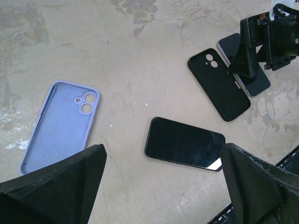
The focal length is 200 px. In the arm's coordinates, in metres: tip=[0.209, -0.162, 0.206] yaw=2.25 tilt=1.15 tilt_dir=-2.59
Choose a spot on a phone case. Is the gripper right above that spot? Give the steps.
Phone case: pixel (59, 126)
Where the gripper would land: (136, 163)
Error right in the picture ≈ -0.119 m
Error up in the picture ≈ 0.051 m
Picture right, in the arm's axes = (cos(yaw), sin(yaw)) = (cos(2.25), sin(2.25)) = (-0.628, 0.778)
Picture up, in the arm's axes = (-sin(yaw), cos(yaw)) = (-0.778, -0.628)
Move = error right × picture right + error up × picture up = -0.119 × (-0.628, 0.778) + 0.051 × (-0.778, -0.628) = (0.035, -0.125) m
New position = tip + move = (0.209, -0.162) + (0.035, -0.125) = (0.244, -0.287) m
Length of the move = √(0.035² + (-0.125)²) = 0.130 m
Lined up (within 0.02 m)? 0.130 ≥ 0.02, so no
